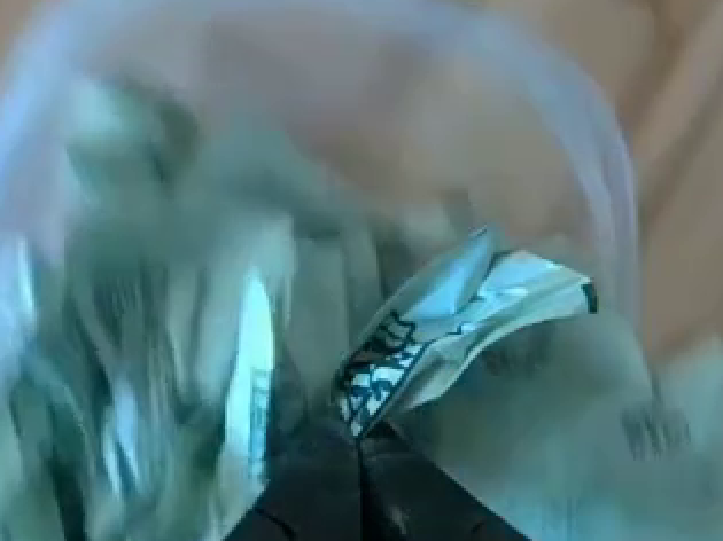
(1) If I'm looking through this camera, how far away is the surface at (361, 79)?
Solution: 6.0 inches
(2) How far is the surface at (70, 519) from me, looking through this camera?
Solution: 4.9 inches
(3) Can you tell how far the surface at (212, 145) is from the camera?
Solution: 5.6 inches
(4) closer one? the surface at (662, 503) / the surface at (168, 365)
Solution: the surface at (168, 365)
